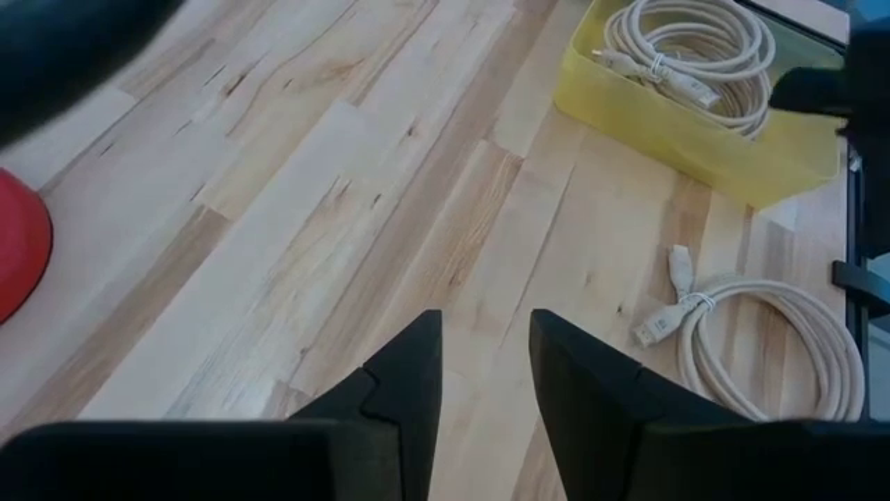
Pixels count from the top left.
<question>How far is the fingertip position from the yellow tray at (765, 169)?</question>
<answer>40.9 cm.</answer>
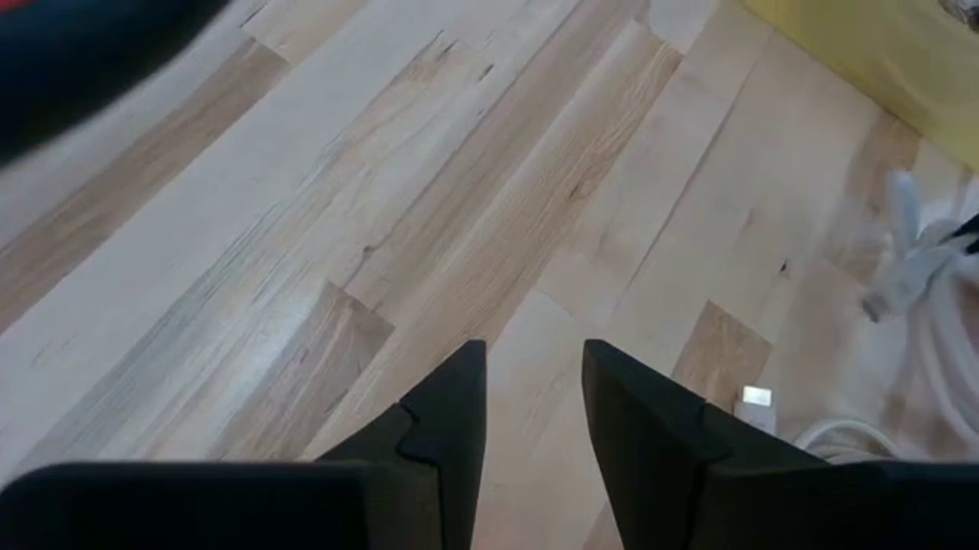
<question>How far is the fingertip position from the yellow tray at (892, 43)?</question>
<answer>38.1 cm.</answer>
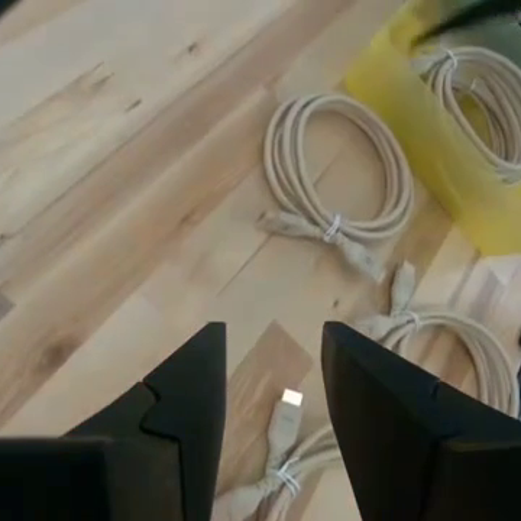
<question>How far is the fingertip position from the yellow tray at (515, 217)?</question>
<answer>40.1 cm.</answer>
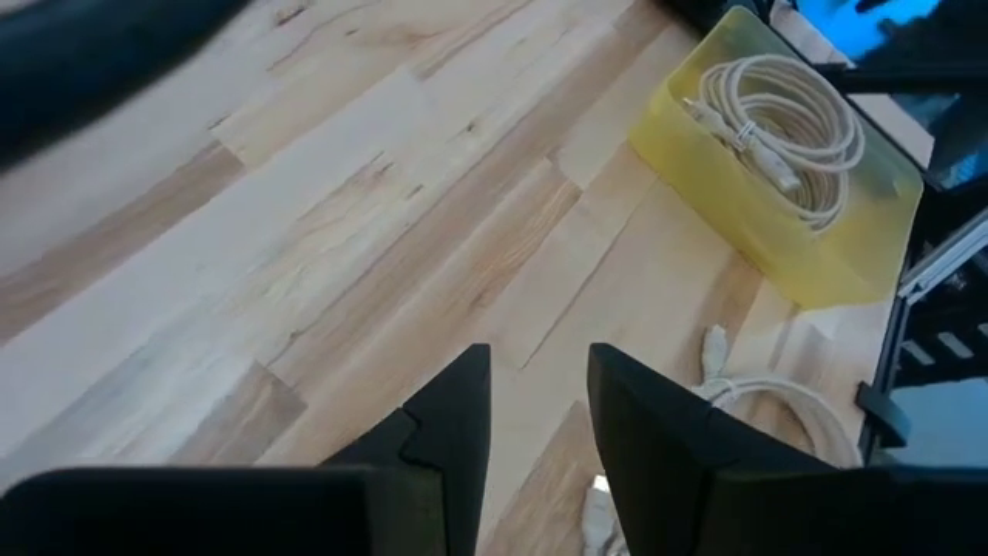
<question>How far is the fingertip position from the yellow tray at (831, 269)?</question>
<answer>40.8 cm.</answer>
